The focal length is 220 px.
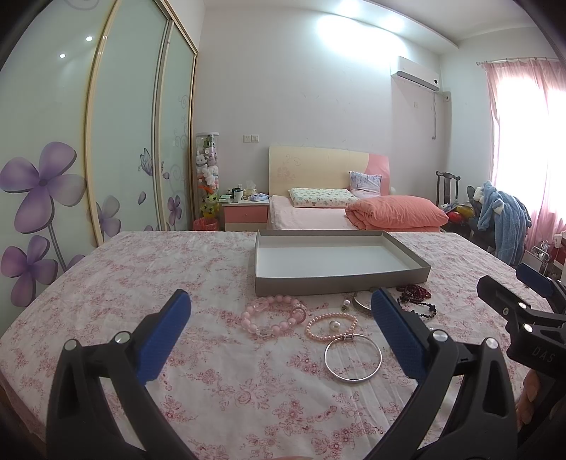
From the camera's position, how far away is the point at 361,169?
2391 mm

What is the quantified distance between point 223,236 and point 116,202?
2.935 feet

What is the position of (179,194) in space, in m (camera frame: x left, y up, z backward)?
(1.007, 0.358, -1.947)

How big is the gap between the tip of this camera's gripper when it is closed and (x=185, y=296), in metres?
0.058

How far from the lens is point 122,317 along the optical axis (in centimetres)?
23.6

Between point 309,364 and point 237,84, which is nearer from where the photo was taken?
point 309,364

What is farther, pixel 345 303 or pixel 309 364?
pixel 345 303

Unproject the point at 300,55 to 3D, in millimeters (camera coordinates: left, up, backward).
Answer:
(-216, 2071, -1936)

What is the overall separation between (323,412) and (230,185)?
2.417m

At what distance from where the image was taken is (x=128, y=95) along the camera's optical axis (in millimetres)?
874

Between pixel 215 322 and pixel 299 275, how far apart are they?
0.580ft

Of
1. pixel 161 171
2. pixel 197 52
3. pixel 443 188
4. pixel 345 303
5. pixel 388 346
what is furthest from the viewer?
pixel 443 188

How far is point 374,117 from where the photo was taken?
7.459ft

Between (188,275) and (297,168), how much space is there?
2135 millimetres

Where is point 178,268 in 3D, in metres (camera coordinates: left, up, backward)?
(0.202, -0.074, -0.386)

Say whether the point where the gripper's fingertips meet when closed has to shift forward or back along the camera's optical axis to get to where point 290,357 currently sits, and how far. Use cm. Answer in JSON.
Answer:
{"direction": "forward", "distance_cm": 8.6}

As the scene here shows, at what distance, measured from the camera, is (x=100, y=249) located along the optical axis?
1.399 feet

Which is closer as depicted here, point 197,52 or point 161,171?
point 161,171

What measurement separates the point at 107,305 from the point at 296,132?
240.4 cm

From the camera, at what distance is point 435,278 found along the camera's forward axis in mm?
362

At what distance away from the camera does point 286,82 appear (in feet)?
6.745

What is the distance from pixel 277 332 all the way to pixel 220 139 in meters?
2.360

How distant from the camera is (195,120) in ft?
6.841

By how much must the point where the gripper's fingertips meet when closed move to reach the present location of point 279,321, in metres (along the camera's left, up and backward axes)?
(0.003, -0.086, -0.144)

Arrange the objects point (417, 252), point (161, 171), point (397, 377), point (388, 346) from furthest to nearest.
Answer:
point (161, 171) → point (417, 252) → point (388, 346) → point (397, 377)

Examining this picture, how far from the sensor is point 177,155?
1.834 metres

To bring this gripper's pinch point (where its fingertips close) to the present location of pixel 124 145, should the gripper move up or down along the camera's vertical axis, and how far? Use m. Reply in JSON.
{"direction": "up", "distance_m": 0.545}
